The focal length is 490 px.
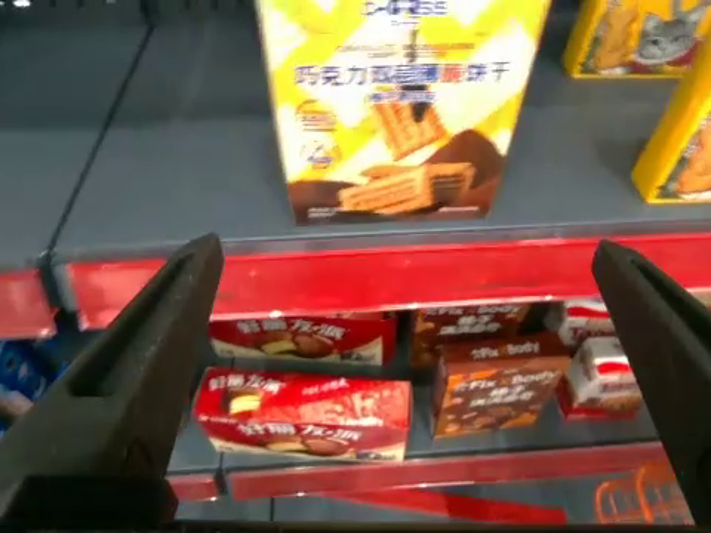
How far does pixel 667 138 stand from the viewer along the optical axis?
26.8 cm

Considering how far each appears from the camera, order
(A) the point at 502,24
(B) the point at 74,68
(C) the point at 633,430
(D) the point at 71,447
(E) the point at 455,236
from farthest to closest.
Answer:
(C) the point at 633,430, (B) the point at 74,68, (E) the point at 455,236, (A) the point at 502,24, (D) the point at 71,447

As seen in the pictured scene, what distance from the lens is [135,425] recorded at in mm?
79

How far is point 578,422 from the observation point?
1.868 feet

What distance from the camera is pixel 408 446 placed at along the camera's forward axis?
1.877 feet

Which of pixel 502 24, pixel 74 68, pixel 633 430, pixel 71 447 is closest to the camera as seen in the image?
pixel 71 447

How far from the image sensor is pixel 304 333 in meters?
0.615

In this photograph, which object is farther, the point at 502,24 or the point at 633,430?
the point at 633,430

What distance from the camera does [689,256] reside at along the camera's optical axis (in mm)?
290

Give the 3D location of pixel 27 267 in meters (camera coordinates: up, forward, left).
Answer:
(0.000, 0.275, 0.180)

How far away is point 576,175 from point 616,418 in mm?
389

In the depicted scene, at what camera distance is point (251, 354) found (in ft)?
2.169

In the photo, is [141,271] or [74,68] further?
[74,68]

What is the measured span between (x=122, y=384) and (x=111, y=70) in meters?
0.398

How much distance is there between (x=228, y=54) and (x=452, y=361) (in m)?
0.350

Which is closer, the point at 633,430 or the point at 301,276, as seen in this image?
the point at 301,276

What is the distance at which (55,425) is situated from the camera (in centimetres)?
7.2

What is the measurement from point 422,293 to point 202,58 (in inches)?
11.16

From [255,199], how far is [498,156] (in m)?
0.144

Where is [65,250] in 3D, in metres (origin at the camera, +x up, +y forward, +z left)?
(0.009, 0.278, 0.161)

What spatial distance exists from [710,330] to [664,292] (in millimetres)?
13

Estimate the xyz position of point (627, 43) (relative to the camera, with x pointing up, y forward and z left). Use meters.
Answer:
(0.173, 0.365, -0.212)

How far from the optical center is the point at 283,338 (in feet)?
2.059
